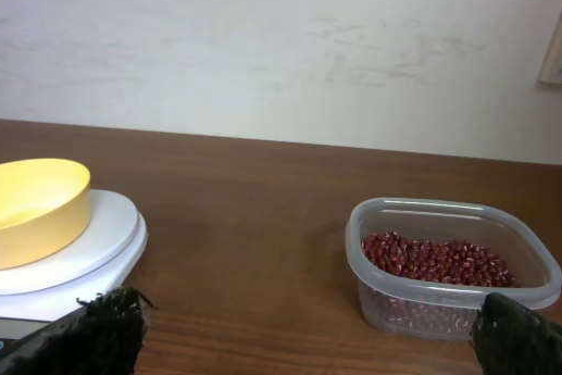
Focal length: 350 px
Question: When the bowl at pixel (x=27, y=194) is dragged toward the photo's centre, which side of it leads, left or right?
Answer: right

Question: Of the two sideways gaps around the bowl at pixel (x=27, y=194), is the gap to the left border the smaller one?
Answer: yes

